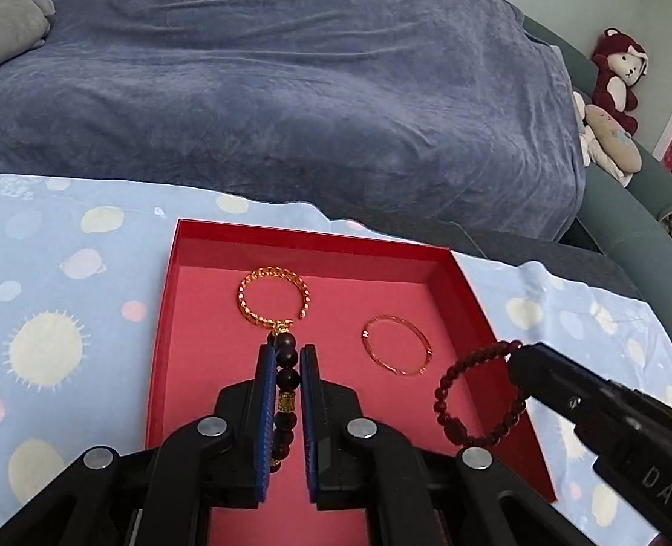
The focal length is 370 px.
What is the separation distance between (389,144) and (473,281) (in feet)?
1.718

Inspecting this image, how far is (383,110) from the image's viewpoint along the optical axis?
85.6 cm

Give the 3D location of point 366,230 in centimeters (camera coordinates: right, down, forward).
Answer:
(3.3, -4.6, 40.1)

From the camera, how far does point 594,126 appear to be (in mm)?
1451

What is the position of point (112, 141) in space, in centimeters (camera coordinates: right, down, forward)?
(-45.2, -27.1, 62.9)

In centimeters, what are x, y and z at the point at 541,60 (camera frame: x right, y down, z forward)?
(84.2, -80.9, 113.0)

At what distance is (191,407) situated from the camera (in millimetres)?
211

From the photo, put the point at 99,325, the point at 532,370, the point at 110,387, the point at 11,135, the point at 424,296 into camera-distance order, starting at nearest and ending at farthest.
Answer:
the point at 532,370
the point at 110,387
the point at 99,325
the point at 424,296
the point at 11,135

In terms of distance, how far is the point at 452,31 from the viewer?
1.071 meters

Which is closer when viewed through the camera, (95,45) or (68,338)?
(68,338)

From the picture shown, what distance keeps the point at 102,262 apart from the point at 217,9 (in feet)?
3.148

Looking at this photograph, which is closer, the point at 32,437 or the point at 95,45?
the point at 32,437

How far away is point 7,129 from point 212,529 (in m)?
0.859

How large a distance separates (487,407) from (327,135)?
0.662m

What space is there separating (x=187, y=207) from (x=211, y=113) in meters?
0.437

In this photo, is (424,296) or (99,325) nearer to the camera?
(99,325)

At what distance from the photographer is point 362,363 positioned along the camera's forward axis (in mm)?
279

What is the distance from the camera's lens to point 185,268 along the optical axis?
0.936 ft

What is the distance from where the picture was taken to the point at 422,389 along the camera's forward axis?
0.277 meters

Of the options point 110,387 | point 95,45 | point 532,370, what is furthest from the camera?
point 95,45

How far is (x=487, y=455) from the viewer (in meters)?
0.068

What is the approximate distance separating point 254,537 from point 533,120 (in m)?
1.362

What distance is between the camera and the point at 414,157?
852 millimetres
